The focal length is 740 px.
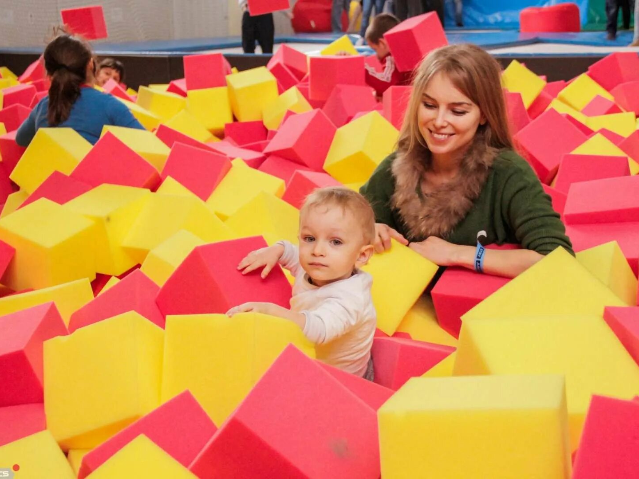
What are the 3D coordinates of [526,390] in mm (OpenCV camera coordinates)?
(226, 165, 810)

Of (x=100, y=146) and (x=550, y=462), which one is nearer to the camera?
(x=550, y=462)

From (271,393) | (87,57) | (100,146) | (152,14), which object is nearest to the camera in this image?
(271,393)

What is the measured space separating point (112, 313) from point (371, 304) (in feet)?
1.67

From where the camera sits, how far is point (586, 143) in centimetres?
226

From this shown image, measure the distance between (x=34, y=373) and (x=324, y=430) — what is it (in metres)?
0.56

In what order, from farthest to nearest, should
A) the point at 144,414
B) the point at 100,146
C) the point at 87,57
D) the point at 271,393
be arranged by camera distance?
the point at 87,57 → the point at 100,146 → the point at 144,414 → the point at 271,393

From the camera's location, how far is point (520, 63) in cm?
346

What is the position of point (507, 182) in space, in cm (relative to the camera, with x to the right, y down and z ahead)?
(40, -12, 157)

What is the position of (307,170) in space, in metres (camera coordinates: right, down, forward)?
(-0.04, -0.22, 2.36)

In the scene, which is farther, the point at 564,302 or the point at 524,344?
the point at 564,302

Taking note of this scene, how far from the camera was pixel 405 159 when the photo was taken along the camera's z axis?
66.2 inches

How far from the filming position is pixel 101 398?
1.16 metres

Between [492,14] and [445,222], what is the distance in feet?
27.0

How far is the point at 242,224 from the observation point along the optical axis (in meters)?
1.82

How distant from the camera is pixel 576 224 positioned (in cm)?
176

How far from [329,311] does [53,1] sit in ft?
20.7

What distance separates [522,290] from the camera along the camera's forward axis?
131cm

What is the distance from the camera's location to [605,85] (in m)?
3.37

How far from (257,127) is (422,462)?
8.38 feet

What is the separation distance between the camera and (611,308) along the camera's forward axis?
3.80ft

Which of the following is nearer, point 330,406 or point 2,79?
point 330,406

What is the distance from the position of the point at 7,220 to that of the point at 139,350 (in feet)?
2.57
